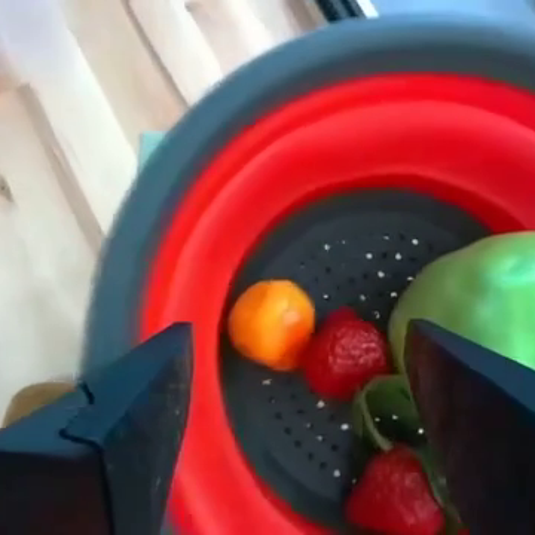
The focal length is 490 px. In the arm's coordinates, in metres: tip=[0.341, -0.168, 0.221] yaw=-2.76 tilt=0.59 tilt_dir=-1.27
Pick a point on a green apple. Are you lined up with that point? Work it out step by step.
Green apple: pixel (528, 318)
Where the gripper would land: (285, 358)
Offset right in the picture: about 0.063 m
Offset up in the picture: about 0.009 m
Picture right, in the arm's axes = (cos(yaw), sin(yaw)) = (cos(-2.76), sin(-2.76)) = (-0.928, -0.372)
Picture up, in the arm's axes = (-sin(yaw), cos(yaw)) = (0.372, -0.928)
Move = offset right * picture right + offset up * picture up = 0.063 * (-0.928, -0.372) + 0.009 * (0.372, -0.928) = (-0.055, -0.032) m
Goal = tip + move = (0.341, -0.168) + (-0.055, -0.032) = (0.286, -0.200) m
Distance to move = sqrt((-0.055)^2 + (-0.032)^2) = 0.064 m
Lined up (within 0.02 m)? 0.064 >= 0.02, so no
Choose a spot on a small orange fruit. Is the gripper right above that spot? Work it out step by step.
Small orange fruit: pixel (271, 323)
Where the gripper would land: (285, 358)
Offset right in the picture: about -0.006 m
Offset up in the picture: about 0.012 m
Picture right, in the arm's axes = (cos(yaw), sin(yaw)) = (cos(-2.76), sin(-2.76)) = (-0.928, -0.372)
Picture up, in the arm's axes = (-sin(yaw), cos(yaw)) = (0.372, -0.928)
Move = offset right * picture right + offset up * picture up = -0.006 * (-0.928, -0.372) + 0.012 * (0.372, -0.928) = (0.010, -0.009) m
Goal = tip + move = (0.341, -0.168) + (0.010, -0.009) = (0.351, -0.177) m
Distance to move = sqrt(0.010^2 + (-0.009)^2) = 0.013 m
Lined up (within 0.02 m)? 0.013 < 0.02, so yes
